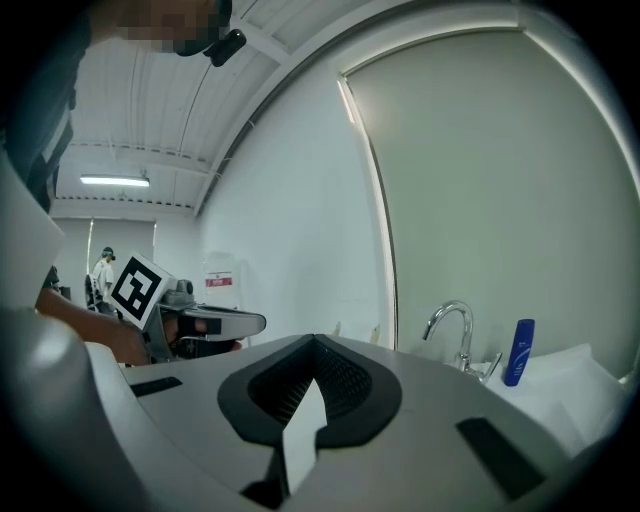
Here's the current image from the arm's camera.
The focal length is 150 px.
What's the camera's distance to the spot at (382,135)? Use cm. Digits only.
57.4

From the spot at (349,223), how far is the spot at (382,135)? Use cm. Digits only.
50.6

What's the depth of the spot at (284,210) in this frame? Use cm. Digits only.
80.0

So how far away from us is the spot at (349,223) in this picture? Use cm. Digits only.
53.6

